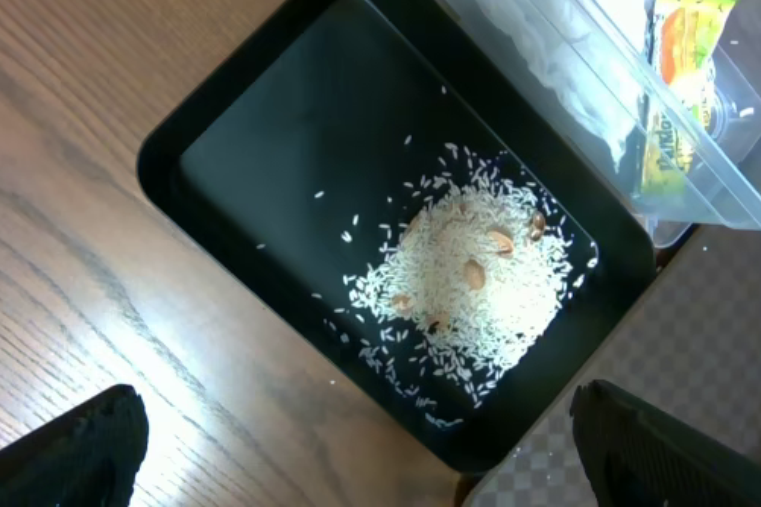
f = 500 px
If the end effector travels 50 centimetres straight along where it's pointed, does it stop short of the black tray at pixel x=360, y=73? No.
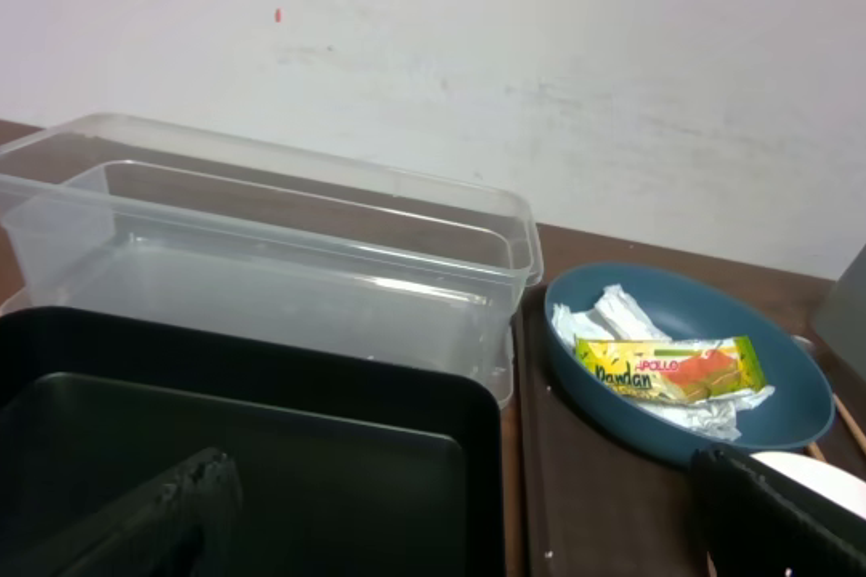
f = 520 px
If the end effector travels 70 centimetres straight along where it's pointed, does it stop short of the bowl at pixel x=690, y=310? No.
